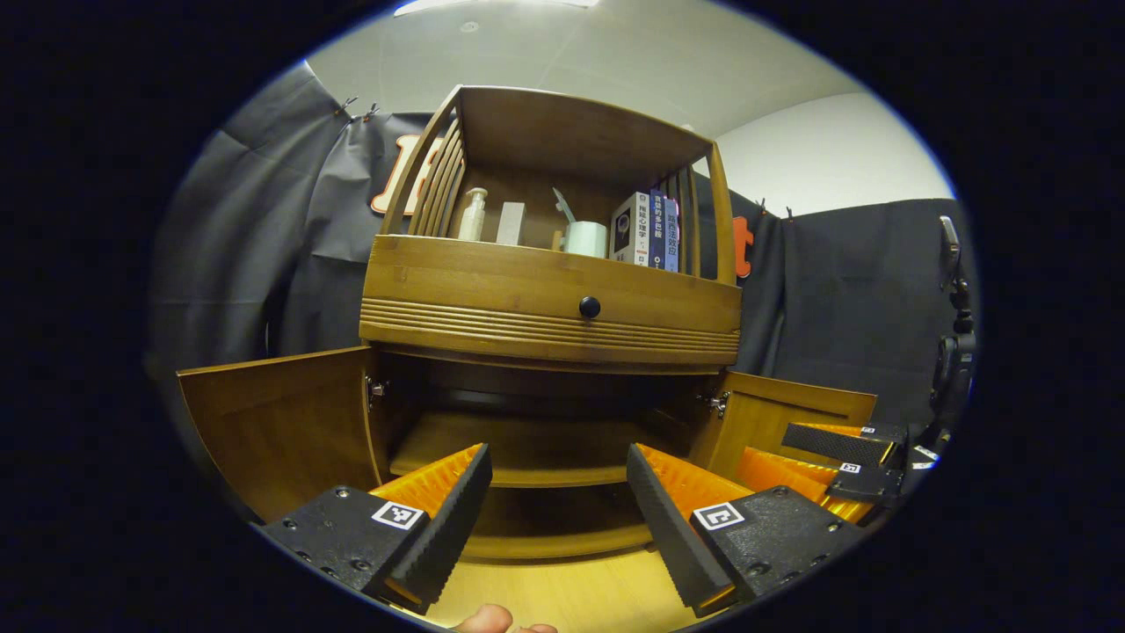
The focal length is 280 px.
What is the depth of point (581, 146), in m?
0.54
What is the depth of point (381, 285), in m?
0.27
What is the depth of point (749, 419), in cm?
29.8
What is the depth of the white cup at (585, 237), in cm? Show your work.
Physical size ≈ 7.6 cm
Edges: (564, 234), (606, 241)
Size in the image = √((606 - 564)² + (241 - 234)²) = 43 px
Distance from the camera = focal length × physical size / size in the image = 280 × 7.6 / 43 = 49.5 cm
